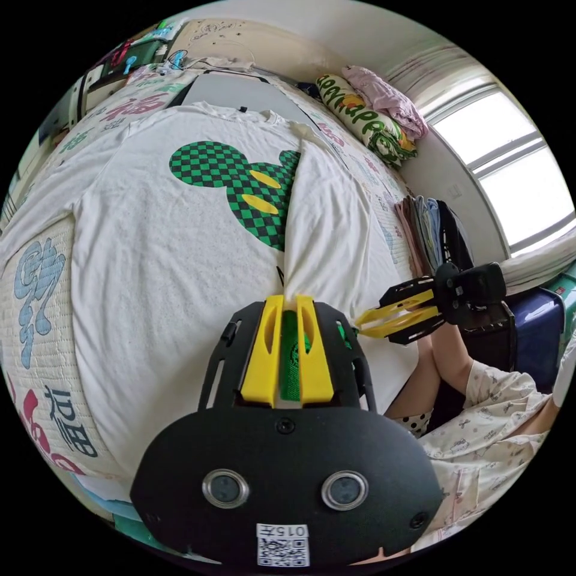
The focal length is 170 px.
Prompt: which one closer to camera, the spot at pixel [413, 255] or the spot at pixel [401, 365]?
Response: Of the spot at pixel [413, 255] and the spot at pixel [401, 365], the lower depth value goes to the spot at pixel [401, 365].

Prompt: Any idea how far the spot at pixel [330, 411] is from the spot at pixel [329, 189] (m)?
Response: Measured in 3D, the distance from the spot at pixel [330, 411] to the spot at pixel [329, 189] is 0.447 m.

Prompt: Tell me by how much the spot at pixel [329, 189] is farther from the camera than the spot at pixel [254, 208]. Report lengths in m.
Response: From the viewpoint, the spot at pixel [329, 189] is farther than the spot at pixel [254, 208] by approximately 0.107 m.

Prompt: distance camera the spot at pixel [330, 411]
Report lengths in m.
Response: From the look of it, the spot at pixel [330, 411] is 0.050 m from the camera.

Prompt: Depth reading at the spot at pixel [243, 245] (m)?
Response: The picture puts the spot at pixel [243, 245] at a depth of 0.235 m.

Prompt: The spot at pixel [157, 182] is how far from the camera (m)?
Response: The spot at pixel [157, 182] appears at a camera distance of 0.194 m.

